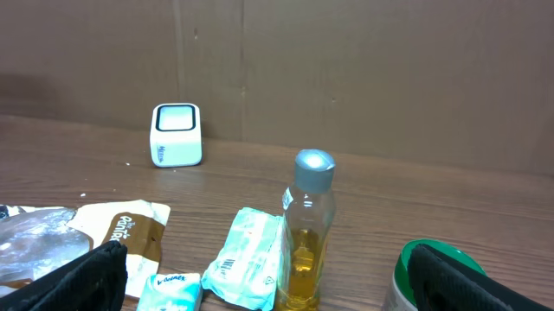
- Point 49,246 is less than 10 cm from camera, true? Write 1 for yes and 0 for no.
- 0
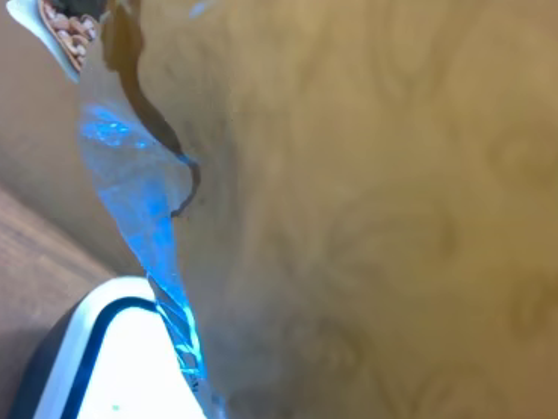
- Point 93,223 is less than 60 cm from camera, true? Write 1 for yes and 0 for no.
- 1
